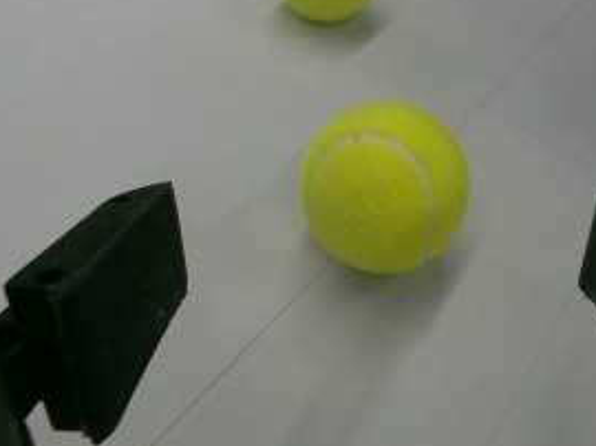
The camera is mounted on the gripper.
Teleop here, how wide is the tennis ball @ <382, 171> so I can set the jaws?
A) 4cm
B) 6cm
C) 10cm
B
